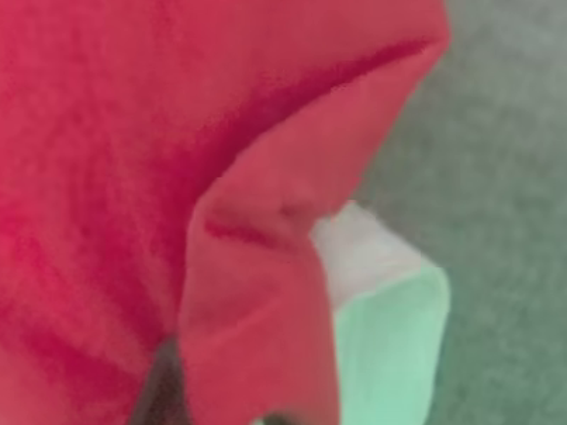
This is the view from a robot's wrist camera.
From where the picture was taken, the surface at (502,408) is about 11.5 cm away.
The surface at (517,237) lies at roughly 11.0 cm from the camera.
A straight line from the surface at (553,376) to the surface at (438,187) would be 3.4 cm long.
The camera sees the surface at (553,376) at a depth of 11.3 cm.
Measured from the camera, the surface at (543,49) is 10.5 cm away.
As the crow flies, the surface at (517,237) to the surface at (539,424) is 3.0 cm.
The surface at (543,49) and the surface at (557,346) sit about 4.5 cm from each other.
